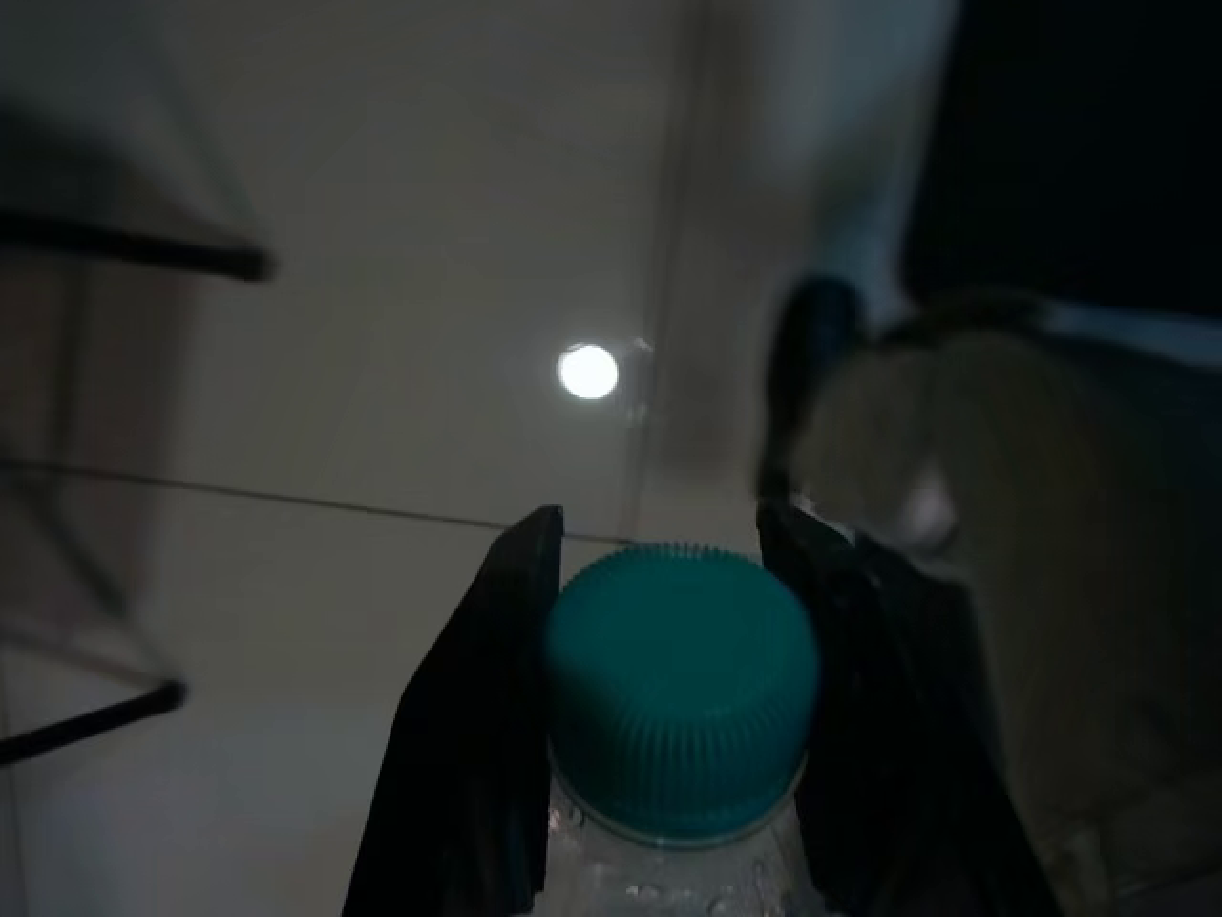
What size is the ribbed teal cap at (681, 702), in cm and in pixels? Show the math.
Actual size ~ 2.7 cm
Endpoints: (681, 547), (681, 841)
Size in the image = 841 - 547 = 294 px
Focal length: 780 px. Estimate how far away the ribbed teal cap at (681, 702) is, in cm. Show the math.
Depth = focal length * actual size / size in the image = 780 * 2.7 / 294 = 7.2 cm
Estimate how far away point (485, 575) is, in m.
0.086
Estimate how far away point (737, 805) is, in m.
0.068
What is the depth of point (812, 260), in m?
0.560
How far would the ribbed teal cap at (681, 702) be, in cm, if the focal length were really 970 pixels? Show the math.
Depth = focal length * actual size / size in the image = 970 * 2.7 / 294 = 8.9 cm
